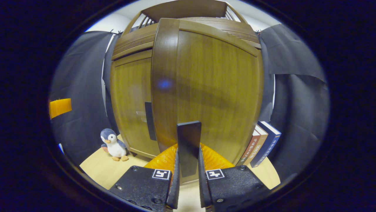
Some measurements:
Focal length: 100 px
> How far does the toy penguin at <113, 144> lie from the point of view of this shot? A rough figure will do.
The camera is 15 inches from the toy penguin at <113, 144>.
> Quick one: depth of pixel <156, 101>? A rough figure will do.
That's 5 inches.
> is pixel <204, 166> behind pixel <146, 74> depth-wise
No
